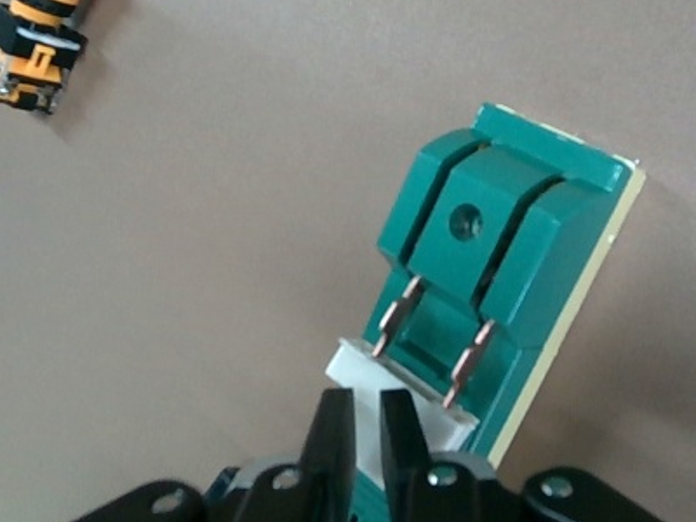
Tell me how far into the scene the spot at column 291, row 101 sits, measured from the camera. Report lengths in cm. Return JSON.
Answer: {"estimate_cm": 25.0}
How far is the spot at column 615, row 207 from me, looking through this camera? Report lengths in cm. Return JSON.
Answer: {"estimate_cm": 16.5}
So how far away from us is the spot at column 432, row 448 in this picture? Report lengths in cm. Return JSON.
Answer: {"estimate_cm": 16.2}
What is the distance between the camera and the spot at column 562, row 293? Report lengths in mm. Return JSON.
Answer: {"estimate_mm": 164}
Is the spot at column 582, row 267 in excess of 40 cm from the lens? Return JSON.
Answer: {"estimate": false}
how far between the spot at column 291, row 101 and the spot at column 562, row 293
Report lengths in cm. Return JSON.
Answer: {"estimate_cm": 13.2}
